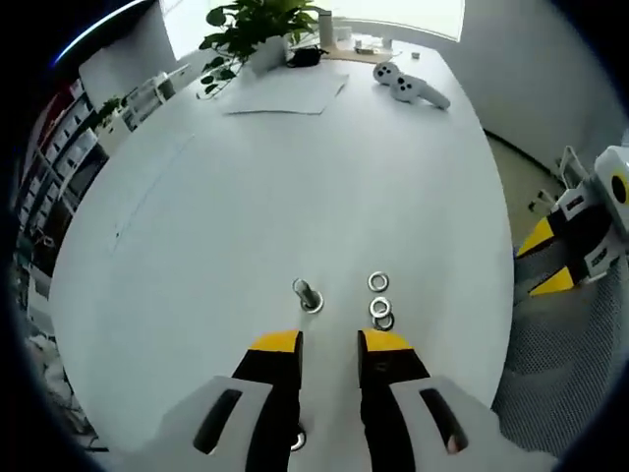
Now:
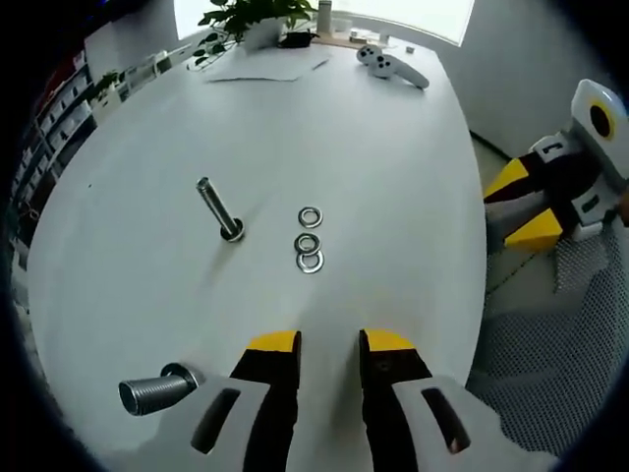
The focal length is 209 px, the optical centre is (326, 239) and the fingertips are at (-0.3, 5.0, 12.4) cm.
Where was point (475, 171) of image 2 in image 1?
[499, 190]
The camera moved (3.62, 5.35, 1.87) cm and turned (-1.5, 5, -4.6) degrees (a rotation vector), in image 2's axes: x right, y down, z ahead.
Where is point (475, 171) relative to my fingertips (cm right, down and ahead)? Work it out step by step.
Same point in image 1: (499, 190)
Lens distortion: too large to triangulate
Depth ≈ 20.8 cm
Right of the camera ≈ 19.2 cm
Down from the camera ≈ -8.8 cm
Offset = (right, down, depth) − fingertips = (19.2, -8.8, 20.8) − (-0.3, 5.0, 12.4) = (19.5, -13.8, 8.4) cm
If I closed now, would that point be between the fingertips? no
